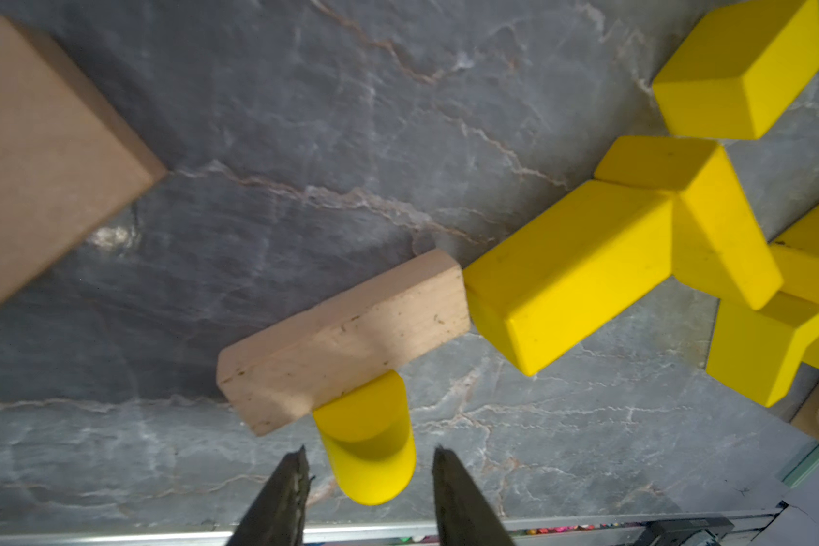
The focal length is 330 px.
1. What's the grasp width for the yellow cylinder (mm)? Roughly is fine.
26
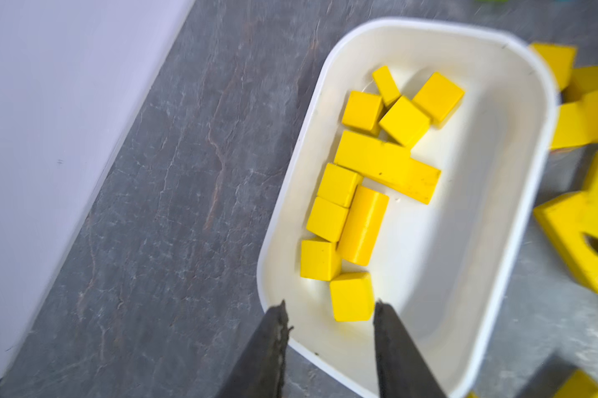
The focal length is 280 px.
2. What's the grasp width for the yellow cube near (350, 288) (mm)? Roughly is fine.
35
